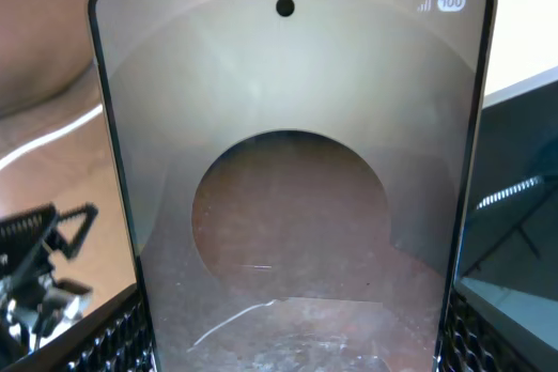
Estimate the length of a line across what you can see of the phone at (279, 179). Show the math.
Actual size ≈ 7.8 cm
Edges: (120, 179), (467, 179)
Apparent size = 467 − 120 = 347 px
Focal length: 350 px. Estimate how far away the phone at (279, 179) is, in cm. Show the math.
Depth = focal length × actual size / apparent size = 350 × 7.8 / 347 = 7.9 cm
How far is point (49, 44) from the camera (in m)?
0.396
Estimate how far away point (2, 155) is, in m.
0.517
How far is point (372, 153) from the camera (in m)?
0.075
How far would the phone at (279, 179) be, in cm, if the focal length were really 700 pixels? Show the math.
Depth = focal length × actual size / apparent size = 700 × 7.8 / 347 = 15.7 cm
